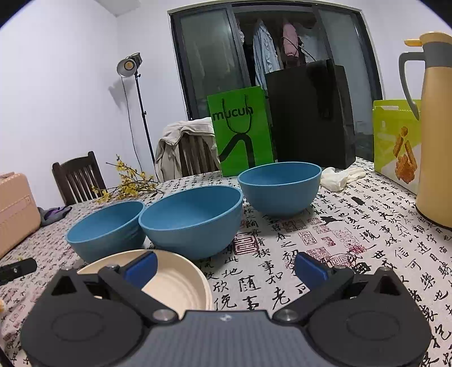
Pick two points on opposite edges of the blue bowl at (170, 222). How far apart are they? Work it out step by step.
Actual size: about 12.2 cm
Opposite edges: (147, 236), (242, 212)
Size in the image = sqrt((242 - 147)^2 + (236 - 212)^2) = 98 px
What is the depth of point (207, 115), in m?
2.06
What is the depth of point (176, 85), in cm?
181.6
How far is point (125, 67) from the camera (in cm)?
140.7
